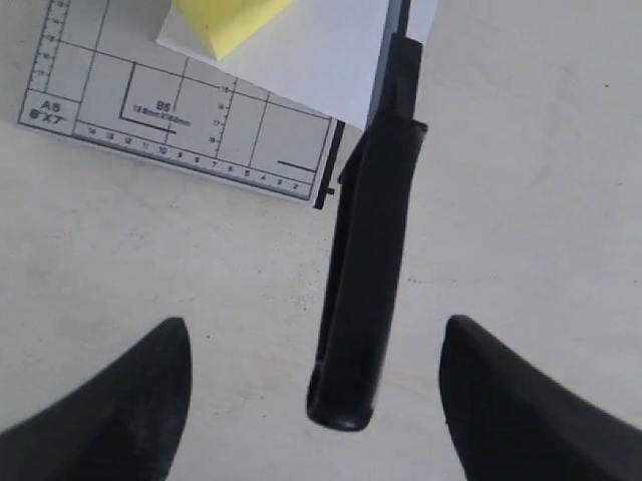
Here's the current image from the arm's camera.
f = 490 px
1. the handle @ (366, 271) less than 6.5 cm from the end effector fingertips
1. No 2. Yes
2. Yes
